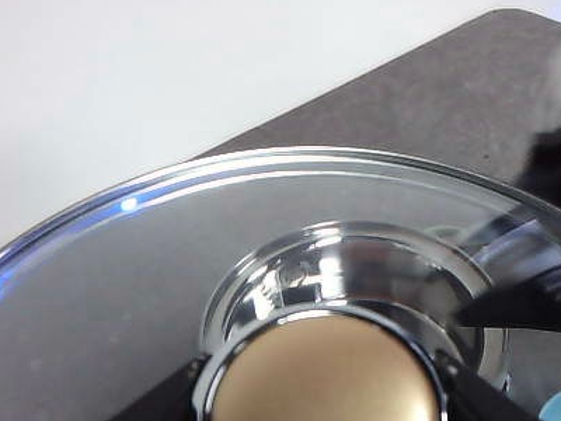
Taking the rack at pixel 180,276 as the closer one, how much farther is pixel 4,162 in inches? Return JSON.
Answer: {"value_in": null}
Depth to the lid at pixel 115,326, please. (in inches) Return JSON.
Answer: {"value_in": 8.2}
